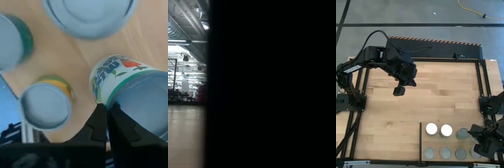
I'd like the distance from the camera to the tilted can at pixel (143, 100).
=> About 10.9cm.
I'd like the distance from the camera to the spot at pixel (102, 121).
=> About 7.2cm.
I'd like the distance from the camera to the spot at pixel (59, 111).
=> About 18.7cm.
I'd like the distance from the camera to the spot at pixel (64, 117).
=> About 18.8cm.
